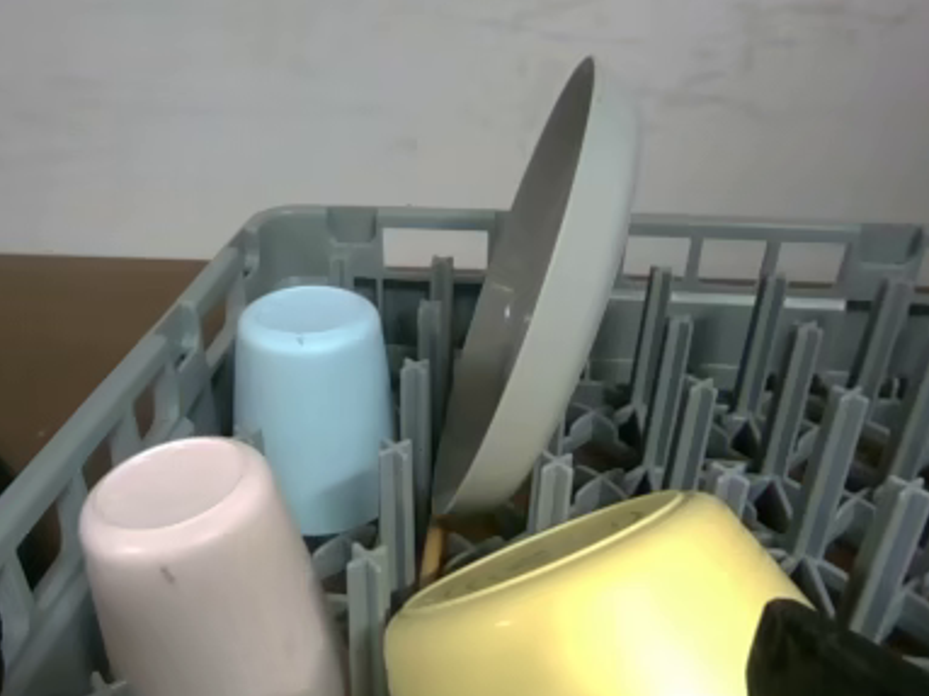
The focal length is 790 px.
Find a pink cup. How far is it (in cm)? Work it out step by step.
Location: (219, 639)
Opposite edges: (104, 646), (314, 576)
Size in pixels = sqrt((314 - 104)^2 + (646 - 576)^2) = 221 px
Physical size ≈ 6.3 cm
Depth = focal length * physical size / size in pixels = 790 * 6.3 / 221 = 22.5 cm
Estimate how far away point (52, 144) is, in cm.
63.2
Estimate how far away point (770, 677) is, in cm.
9.1
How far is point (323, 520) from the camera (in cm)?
32.3
